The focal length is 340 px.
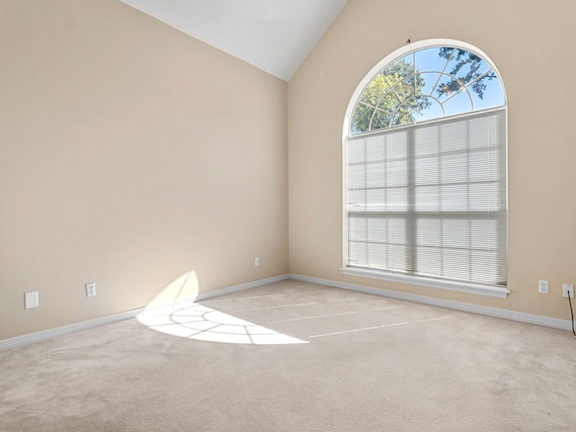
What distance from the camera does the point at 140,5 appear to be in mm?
3161

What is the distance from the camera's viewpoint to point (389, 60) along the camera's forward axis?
153 inches

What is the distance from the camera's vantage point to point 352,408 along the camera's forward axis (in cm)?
175

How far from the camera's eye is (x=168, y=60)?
3.44 meters

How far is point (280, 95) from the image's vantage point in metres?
4.73

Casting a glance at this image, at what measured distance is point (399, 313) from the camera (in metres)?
3.31

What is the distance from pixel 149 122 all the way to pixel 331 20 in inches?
103

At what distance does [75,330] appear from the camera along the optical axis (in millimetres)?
2814

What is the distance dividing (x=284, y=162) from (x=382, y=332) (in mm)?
2753

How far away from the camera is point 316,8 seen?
401 centimetres

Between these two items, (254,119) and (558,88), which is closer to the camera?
(558,88)

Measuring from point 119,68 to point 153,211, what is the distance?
1.34m

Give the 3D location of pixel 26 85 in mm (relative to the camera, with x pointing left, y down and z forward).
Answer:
(1968, -984, 2555)

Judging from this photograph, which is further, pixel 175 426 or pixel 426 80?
pixel 426 80

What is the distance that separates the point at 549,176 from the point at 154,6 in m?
3.83

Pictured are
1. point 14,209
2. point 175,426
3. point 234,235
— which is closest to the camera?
point 175,426

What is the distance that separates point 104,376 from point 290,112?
150 inches

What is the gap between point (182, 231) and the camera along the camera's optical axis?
360 centimetres

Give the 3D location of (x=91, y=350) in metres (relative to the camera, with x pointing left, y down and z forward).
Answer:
(1.42, 0.97, 2.46)

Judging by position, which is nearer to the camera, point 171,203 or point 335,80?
point 171,203

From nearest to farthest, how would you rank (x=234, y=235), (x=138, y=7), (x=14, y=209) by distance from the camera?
(x=14, y=209) → (x=138, y=7) → (x=234, y=235)

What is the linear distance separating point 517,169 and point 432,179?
77 cm

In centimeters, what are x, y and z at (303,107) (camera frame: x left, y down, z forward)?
(-20, -147, 464)
